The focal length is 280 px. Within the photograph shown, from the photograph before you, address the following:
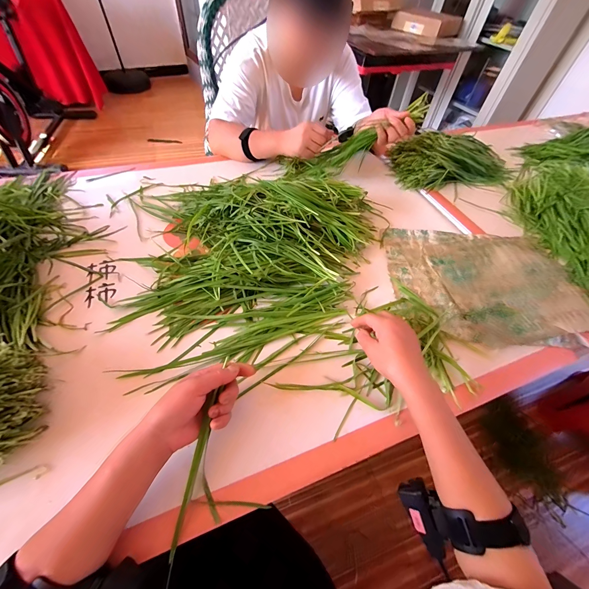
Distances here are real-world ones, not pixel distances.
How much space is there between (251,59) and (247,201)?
486mm

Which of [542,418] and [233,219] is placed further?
[542,418]

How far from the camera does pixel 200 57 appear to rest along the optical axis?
1.09 metres

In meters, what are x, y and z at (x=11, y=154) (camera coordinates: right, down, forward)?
(-1.696, -0.838, 1.647)

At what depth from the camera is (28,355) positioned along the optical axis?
378 millimetres

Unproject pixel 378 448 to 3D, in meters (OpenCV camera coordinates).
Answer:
(0.110, 0.202, 0.362)

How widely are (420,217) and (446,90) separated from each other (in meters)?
2.07

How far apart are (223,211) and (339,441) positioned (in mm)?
457

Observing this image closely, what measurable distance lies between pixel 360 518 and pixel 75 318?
96.9 cm

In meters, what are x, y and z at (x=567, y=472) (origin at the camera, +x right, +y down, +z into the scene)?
(0.979, 0.640, 0.989)

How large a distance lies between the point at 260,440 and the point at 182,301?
252 mm

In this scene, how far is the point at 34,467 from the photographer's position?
0.32 metres

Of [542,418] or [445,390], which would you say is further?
[542,418]

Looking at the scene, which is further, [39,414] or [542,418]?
[542,418]

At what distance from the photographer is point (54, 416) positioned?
35.5 centimetres

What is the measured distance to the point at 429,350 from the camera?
427 mm

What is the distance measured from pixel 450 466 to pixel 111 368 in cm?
44.4

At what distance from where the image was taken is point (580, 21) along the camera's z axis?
65.00 inches

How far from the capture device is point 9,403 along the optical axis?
12.65 inches

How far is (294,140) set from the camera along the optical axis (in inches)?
25.64

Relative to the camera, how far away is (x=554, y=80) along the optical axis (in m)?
1.86

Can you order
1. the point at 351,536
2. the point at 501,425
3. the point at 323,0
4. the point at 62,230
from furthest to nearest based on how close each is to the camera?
the point at 501,425 > the point at 351,536 > the point at 323,0 > the point at 62,230

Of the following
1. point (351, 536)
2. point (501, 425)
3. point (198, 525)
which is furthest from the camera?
point (501, 425)
